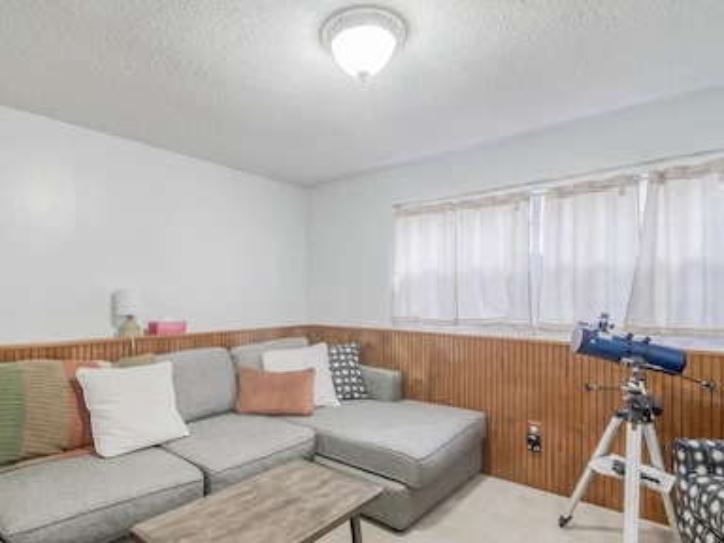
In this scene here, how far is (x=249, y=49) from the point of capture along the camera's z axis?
1.90m

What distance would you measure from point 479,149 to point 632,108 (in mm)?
902

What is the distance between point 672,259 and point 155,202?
3298 mm

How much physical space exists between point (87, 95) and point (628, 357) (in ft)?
10.2

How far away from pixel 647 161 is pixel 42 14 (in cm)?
303

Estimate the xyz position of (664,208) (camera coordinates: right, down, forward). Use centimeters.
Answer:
(166, -32, 252)

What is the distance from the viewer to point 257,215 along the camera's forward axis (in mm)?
3773

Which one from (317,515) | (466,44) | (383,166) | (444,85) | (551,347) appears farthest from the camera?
(383,166)

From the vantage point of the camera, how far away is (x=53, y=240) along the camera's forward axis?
8.05 ft

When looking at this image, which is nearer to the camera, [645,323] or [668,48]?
[668,48]

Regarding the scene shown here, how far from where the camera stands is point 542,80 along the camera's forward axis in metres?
2.27

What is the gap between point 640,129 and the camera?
2.64m

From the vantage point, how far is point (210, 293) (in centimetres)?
332

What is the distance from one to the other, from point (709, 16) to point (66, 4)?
2.43m

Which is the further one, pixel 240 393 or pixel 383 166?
pixel 383 166

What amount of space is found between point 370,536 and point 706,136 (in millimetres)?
2771

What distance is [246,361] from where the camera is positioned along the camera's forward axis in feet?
9.95

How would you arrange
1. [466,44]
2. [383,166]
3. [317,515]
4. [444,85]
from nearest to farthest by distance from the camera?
[317,515] < [466,44] < [444,85] < [383,166]

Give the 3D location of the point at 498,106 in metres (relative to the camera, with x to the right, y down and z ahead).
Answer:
(0.75, -0.91, 2.56)

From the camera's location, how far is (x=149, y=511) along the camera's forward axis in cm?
164

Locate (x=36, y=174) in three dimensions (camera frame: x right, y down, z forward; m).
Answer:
(-1.96, -0.56, 2.42)

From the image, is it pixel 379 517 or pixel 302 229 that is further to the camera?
pixel 302 229

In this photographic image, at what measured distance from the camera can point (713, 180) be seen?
2.41 meters
